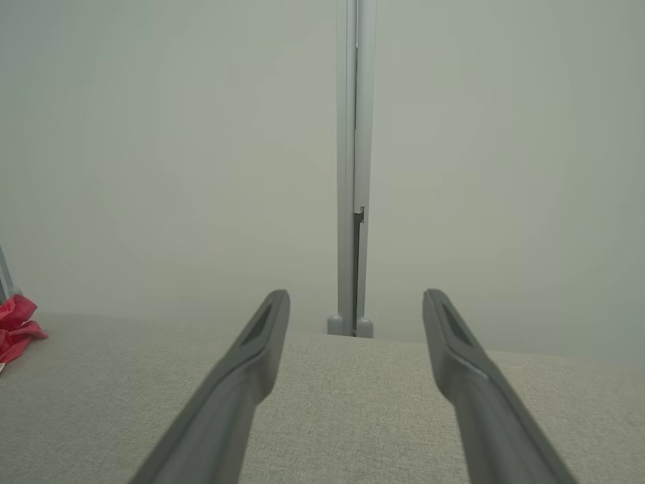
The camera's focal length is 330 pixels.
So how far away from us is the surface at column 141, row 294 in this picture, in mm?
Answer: The camera sees the surface at column 141, row 294 at a depth of 893 mm.
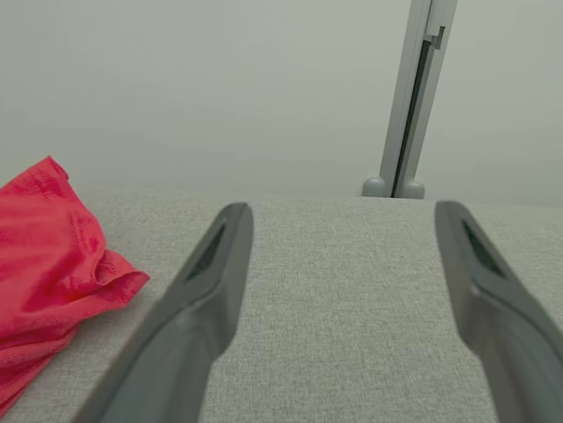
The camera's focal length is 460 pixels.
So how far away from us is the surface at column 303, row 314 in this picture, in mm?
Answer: The camera sees the surface at column 303, row 314 at a depth of 286 mm.
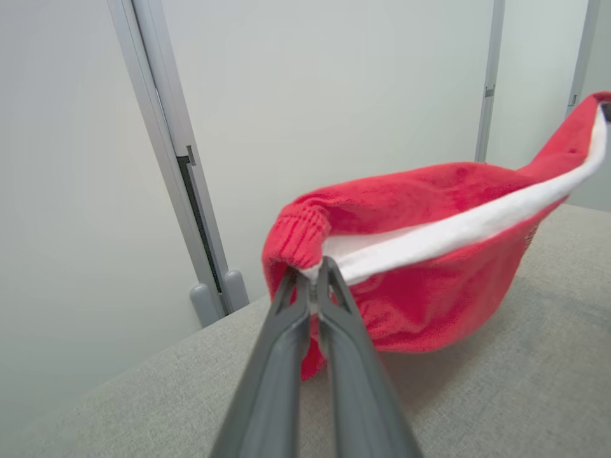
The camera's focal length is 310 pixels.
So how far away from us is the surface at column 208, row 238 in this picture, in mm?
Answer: The camera sees the surface at column 208, row 238 at a depth of 609 mm.
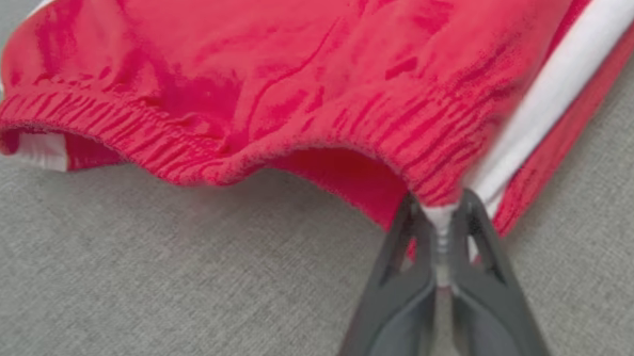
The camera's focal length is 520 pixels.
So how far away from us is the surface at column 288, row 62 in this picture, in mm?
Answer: The camera sees the surface at column 288, row 62 at a depth of 203 mm.
